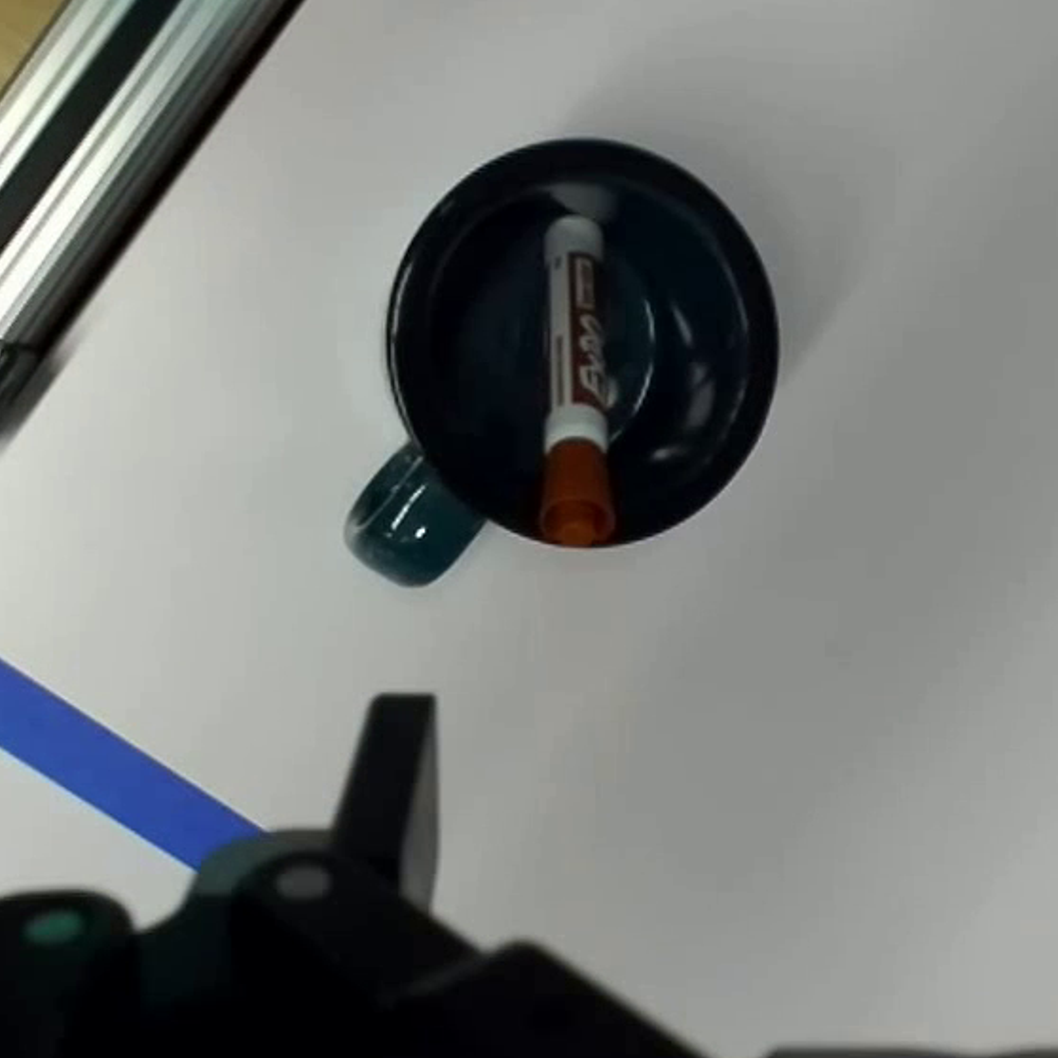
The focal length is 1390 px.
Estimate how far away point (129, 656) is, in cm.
43.9
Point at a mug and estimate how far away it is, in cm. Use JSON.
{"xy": [691, 323], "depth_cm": 40.2}
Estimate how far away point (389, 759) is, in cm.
13.8
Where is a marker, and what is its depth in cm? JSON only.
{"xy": [573, 522], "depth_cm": 34.6}
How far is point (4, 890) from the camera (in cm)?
44.7
